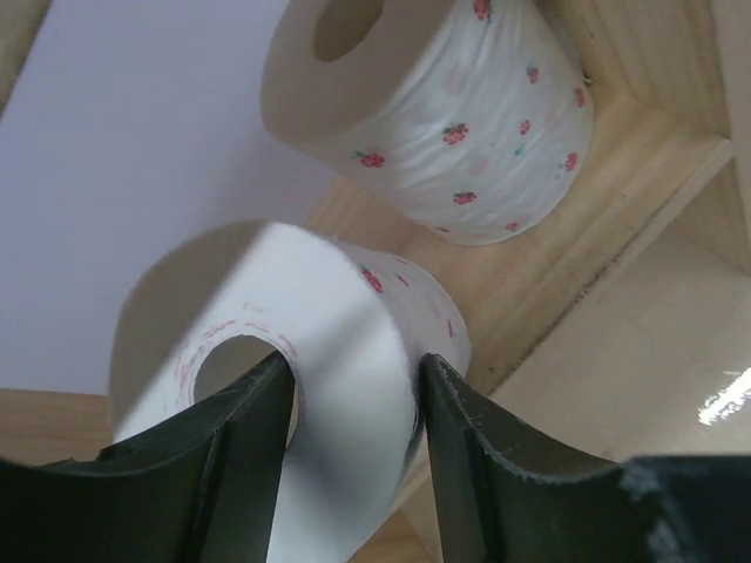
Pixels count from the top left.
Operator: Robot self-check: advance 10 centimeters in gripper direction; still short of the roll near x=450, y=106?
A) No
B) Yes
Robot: A) No
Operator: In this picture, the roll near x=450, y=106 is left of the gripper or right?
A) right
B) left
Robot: A) right
